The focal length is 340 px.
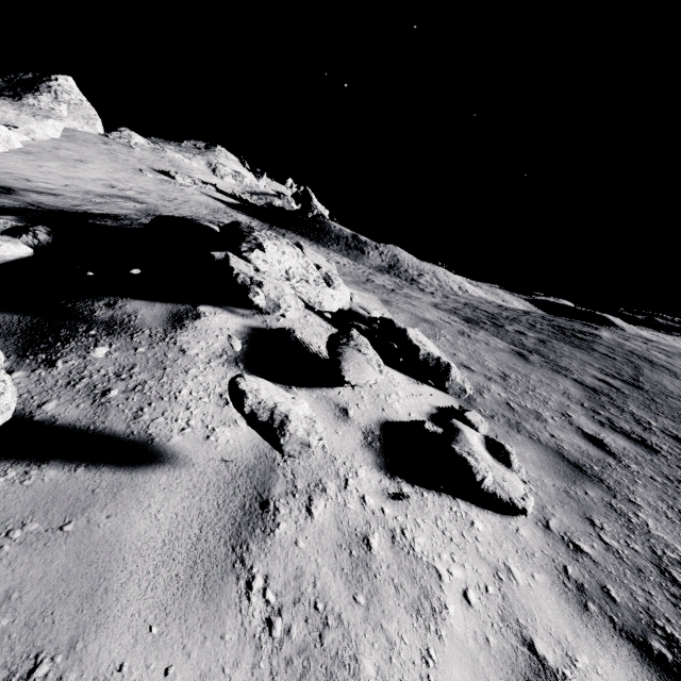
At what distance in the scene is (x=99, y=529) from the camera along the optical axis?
67.9 inches

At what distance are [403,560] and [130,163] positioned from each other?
4170 cm

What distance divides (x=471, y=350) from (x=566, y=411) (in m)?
2.45

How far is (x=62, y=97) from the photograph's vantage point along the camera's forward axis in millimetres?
39094

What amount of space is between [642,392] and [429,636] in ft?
29.8

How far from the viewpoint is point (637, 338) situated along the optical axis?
18.5 m

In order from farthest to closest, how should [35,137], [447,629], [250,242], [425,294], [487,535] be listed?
1. [35,137]
2. [425,294]
3. [250,242]
4. [487,535]
5. [447,629]

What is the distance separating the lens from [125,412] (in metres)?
2.43

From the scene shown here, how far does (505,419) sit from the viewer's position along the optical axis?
4914mm

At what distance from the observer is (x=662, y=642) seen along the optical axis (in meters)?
2.33

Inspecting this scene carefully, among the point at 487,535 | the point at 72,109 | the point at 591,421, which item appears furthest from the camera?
the point at 72,109

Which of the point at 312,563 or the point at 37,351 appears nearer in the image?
the point at 312,563

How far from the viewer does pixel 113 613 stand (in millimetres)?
1453

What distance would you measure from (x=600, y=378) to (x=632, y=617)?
24.3 feet

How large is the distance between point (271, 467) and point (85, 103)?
2232 inches

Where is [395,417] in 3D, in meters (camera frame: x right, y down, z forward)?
(0.59, 0.83, 3.67)

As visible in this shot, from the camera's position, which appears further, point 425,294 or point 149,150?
point 149,150

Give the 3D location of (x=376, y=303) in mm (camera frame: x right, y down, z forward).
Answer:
(1013, -1043, 9672)

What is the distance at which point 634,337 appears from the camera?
1869cm

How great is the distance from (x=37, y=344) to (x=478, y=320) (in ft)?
41.3

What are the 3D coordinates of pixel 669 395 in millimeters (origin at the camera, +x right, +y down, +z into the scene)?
(8093, 1347, 8367)

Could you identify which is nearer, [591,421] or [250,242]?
[250,242]

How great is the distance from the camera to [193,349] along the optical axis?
10.8ft
